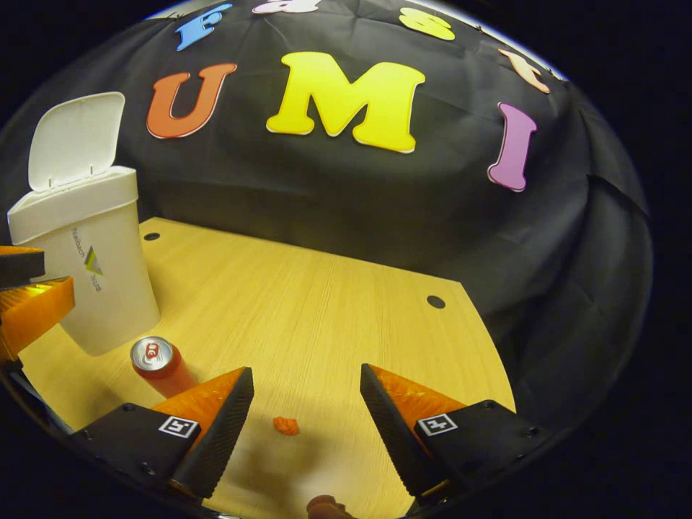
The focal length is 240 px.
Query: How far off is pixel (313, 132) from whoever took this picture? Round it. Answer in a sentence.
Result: It's 48 cm away.
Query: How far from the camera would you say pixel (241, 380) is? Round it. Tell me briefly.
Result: 11 cm from the camera.
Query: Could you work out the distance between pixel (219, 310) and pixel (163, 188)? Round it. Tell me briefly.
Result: Close to 54 cm.
